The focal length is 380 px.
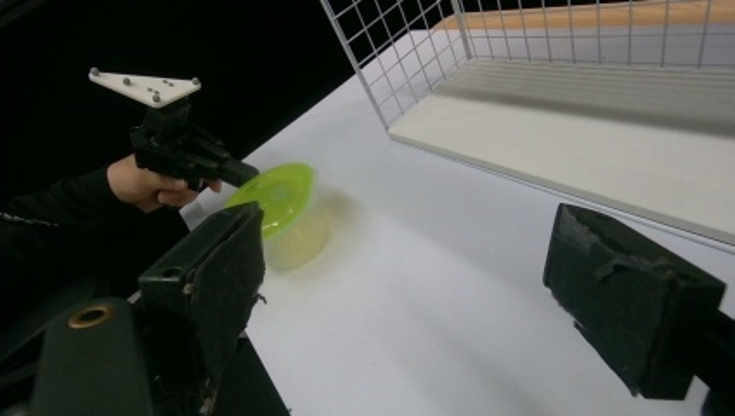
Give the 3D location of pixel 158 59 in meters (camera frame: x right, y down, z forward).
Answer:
(-0.571, -0.411, 1.028)

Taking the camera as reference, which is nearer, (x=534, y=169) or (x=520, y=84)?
(x=534, y=169)

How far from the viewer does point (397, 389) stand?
241mm

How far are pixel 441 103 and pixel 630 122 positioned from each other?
193 mm

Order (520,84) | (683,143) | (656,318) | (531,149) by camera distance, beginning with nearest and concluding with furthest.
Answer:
(656,318), (683,143), (531,149), (520,84)

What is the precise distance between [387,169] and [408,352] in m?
0.211

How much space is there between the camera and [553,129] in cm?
32.4

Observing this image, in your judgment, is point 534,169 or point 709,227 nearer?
point 709,227

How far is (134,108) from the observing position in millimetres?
1034

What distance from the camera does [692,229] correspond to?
0.222 meters

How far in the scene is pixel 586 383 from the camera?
19.9 cm

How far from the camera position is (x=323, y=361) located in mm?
279

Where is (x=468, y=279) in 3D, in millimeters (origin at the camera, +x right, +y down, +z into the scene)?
(75, 52, 274)

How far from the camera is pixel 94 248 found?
50.2 centimetres

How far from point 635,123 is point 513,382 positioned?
0.717ft

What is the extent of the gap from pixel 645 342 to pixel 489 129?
319 millimetres

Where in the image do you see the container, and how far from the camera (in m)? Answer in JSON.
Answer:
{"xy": [283, 208], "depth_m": 0.345}

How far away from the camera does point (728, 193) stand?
22.2 cm
